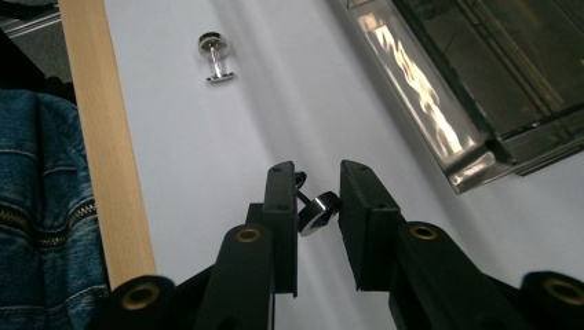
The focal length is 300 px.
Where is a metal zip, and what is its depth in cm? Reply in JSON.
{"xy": [47, 241], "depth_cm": 20.5}
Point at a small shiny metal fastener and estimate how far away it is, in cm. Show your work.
Pixel: (214, 50)
Edge pixels: (209, 32), (220, 80)
Size in the image = √((220 - 209)² + (80 - 32)²) = 49 px
Physical size ≈ 2.9 cm
Distance from the camera = focal length × physical size / size in the image = 300 × 2.9 / 49 = 17.8 cm
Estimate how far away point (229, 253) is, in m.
0.06
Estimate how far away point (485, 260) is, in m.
0.15
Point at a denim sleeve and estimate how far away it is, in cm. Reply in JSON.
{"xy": [54, 277], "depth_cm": 19.2}
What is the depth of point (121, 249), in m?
0.18
